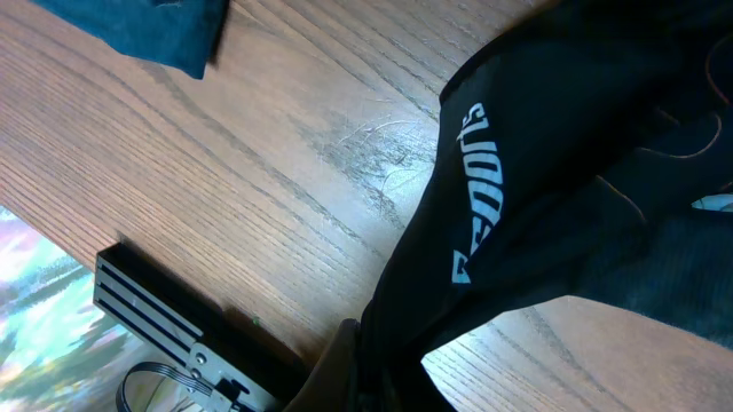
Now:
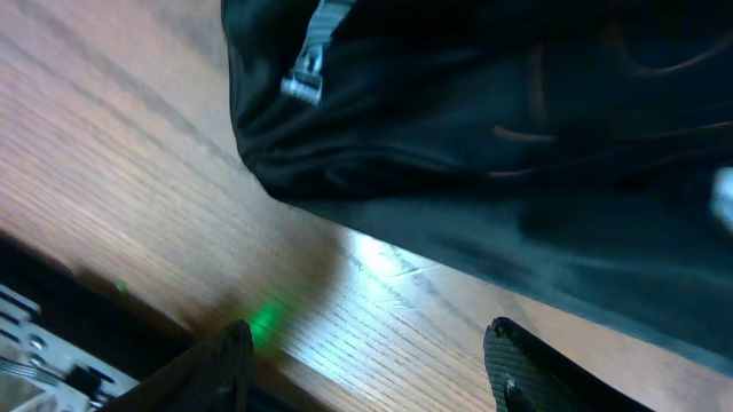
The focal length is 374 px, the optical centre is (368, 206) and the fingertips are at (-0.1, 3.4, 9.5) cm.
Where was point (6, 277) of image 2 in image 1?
[182, 311]
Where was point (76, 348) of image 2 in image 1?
[227, 364]
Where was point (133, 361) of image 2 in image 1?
[263, 377]
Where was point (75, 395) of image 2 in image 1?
[224, 402]
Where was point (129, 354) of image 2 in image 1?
[261, 372]
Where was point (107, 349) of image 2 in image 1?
[249, 367]
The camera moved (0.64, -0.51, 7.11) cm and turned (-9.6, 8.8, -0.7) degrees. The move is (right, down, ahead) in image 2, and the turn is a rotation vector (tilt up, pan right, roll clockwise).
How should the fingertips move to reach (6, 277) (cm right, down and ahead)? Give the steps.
Match in image 1: (182, 311)
Lens distortion: small
With the camera's turn undone = (182, 311) rotated by (9.6, -8.8, 0.7) degrees = (111, 250)
Disparity in x = 111 - 6 = 105 px
Pixels from centre = 111 - 368 = -257 px
Depth = (focal length * move right - pixels from centre * move ahead) / disparity = (374 * 0.64 - (-257) * 7.11) / 105 = (239.36 - (-1827.27)) / 105 = 2066.63 / 105 = 19.7 cm
Right of the camera ≈ -19.4 cm
Down from the camera ≈ 3.8 cm
Offset = (right, down, depth) - fingertips = (-19.4, 3.8, 19.7) - (-0.1, 3.4, 9.5) = (-19.3, 0.4, 10.2) cm
Would closing now pinch that exact spot? no
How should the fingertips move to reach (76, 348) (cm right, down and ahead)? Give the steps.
Match in image 1: (227, 364)
Lens distortion: small
With the camera's turn undone = (227, 364) rotated by (9.6, -8.8, 0.7) degrees = (165, 301)
Disparity in x = 165 - 76 = 89 px
Pixels from centre = 165 - 368 = -203 px
Depth = (focal length * move right - pixels from centre * move ahead) / disparity = (374 * 0.64 - (-203) * 7.11) / 89 = (239.36 - (-1443.33)) / 89 = 1682.69 / 89 = 18.9 cm
Right of the camera ≈ -15.0 cm
Down from the camera ≈ 7.3 cm
Offset = (right, down, depth) - fingertips = (-15.0, 7.3, 18.9) - (-0.1, 3.4, 9.5) = (-14.9, 3.9, 9.4) cm
Would closing now pinch that exact spot? no
